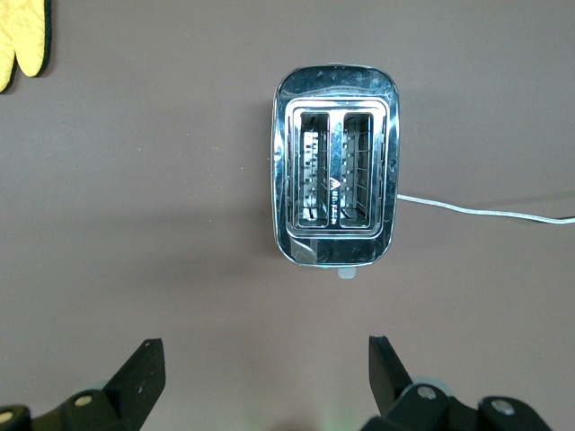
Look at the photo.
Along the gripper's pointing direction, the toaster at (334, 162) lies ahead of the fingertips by 27cm.
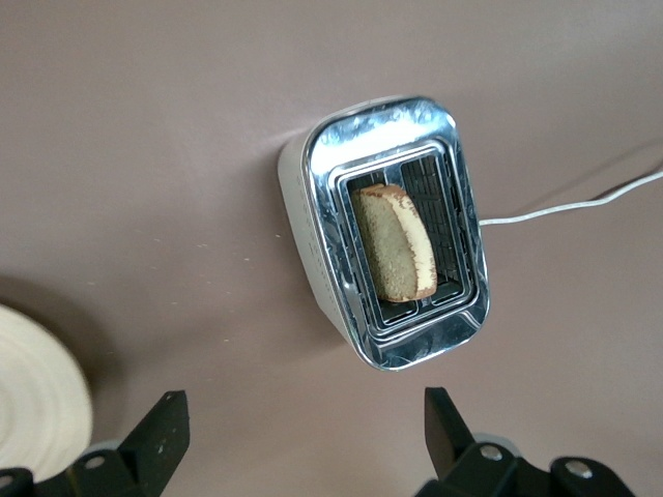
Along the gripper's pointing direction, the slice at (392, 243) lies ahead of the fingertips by 18cm.
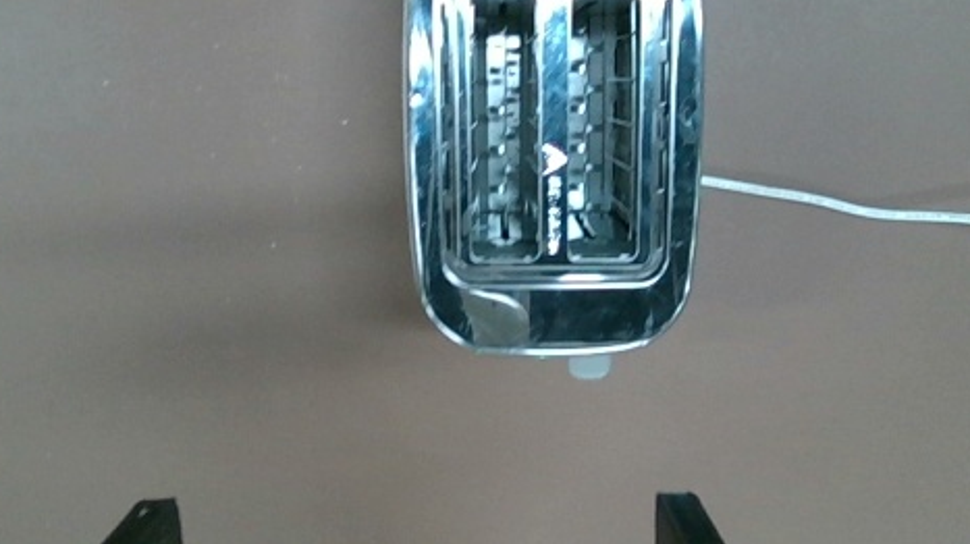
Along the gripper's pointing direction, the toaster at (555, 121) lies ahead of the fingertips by 26cm.
